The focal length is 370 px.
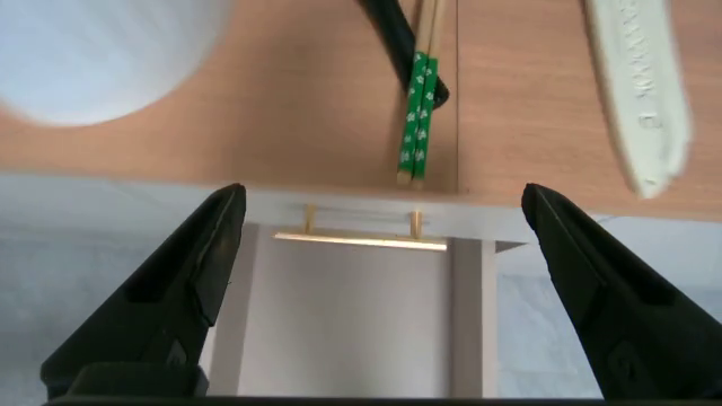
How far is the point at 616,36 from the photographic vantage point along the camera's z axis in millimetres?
205

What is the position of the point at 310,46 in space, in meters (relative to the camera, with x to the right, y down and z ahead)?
(-0.027, -0.089, 0.210)

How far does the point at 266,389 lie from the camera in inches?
21.25

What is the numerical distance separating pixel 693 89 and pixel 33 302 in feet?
4.168

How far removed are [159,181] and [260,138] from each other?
5.7 centimetres

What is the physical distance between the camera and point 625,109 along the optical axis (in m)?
0.195

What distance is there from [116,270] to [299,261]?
630mm

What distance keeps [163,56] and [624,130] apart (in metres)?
0.254

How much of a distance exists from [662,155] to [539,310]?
0.839 meters

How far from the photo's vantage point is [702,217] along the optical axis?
0.625 feet

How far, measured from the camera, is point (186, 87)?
20.3 centimetres

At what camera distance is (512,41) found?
0.211 meters

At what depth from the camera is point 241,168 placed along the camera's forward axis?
0.193 metres

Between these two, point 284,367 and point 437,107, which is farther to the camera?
point 284,367

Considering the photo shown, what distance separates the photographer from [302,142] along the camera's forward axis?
0.646ft

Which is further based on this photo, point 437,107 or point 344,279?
point 344,279

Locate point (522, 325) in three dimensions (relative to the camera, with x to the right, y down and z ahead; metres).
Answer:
(0.411, 0.309, 0.913)

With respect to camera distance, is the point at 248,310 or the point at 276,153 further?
the point at 248,310

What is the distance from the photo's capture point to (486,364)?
1.417 ft

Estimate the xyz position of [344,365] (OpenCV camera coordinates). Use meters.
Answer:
(-0.020, 0.250, 0.558)

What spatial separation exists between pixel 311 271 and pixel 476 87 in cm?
44.8
